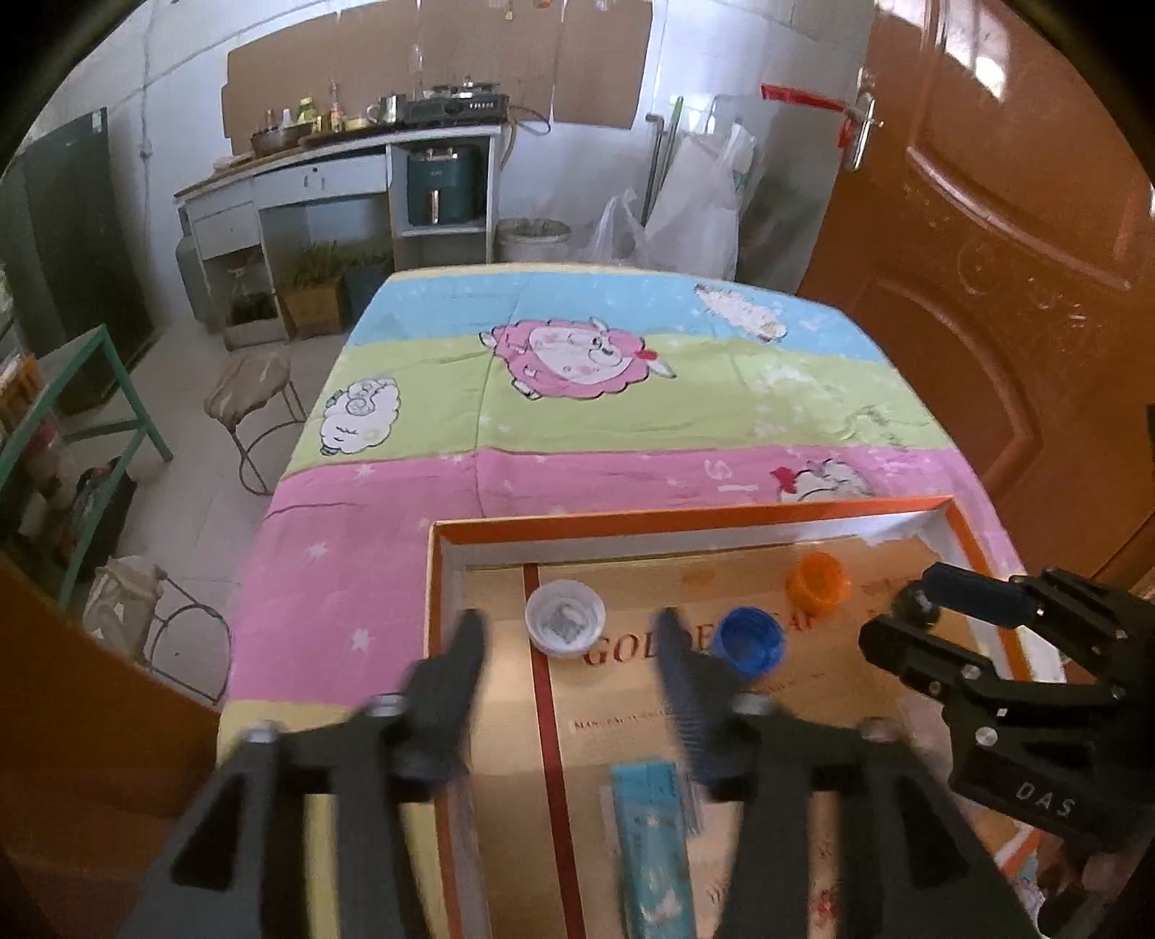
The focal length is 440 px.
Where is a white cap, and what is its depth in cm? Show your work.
Position in the image: (565, 620)
Opposite edges: (524, 618), (605, 618)
Size in pixels = 605 - 524 = 81 px
Actual size ≈ 3.1 cm
Distance from the camera = focal length * actual size / size in pixels = 440 * 3.1 / 81 = 16.8 cm
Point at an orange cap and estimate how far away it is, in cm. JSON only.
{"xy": [818, 578], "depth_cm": 19.1}
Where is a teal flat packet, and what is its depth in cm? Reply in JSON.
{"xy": [654, 838], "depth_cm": 11.3}
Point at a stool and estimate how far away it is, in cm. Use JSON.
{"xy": [250, 383], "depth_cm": 83.6}
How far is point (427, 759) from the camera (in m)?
0.067
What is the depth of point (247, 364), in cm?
88.0
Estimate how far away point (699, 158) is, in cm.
99.5
